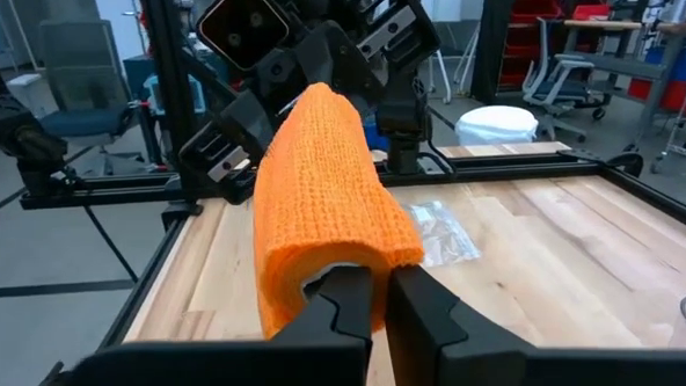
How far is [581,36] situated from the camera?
350.1 centimetres

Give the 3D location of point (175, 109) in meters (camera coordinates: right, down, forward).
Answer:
(-0.250, -0.124, 0.559)

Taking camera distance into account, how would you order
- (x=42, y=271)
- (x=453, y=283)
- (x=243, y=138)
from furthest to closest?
(x=42, y=271) → (x=453, y=283) → (x=243, y=138)

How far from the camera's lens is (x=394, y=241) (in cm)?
9.1

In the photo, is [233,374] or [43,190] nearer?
[233,374]

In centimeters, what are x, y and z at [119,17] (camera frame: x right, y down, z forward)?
(-212.8, -166.8, 356.7)

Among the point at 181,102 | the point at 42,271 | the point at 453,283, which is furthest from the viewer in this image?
the point at 42,271

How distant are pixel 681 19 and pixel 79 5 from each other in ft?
16.128

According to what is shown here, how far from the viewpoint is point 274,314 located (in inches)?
3.69

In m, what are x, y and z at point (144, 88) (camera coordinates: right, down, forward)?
(-1.177, -0.617, 2.216)

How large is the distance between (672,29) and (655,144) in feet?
2.771

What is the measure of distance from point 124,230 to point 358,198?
2.324 m

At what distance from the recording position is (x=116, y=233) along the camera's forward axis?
203.5 centimetres

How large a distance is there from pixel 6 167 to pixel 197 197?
10.865ft

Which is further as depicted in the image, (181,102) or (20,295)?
(20,295)

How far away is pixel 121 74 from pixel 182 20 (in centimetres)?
243.2

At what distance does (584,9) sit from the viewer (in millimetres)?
3457

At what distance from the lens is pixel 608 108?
12.928 feet

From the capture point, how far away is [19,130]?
0.540 meters

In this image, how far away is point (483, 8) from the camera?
13.130 ft

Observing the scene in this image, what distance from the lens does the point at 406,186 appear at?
65.7cm

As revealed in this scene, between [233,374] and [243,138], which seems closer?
[233,374]

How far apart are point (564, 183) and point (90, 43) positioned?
286.9 centimetres
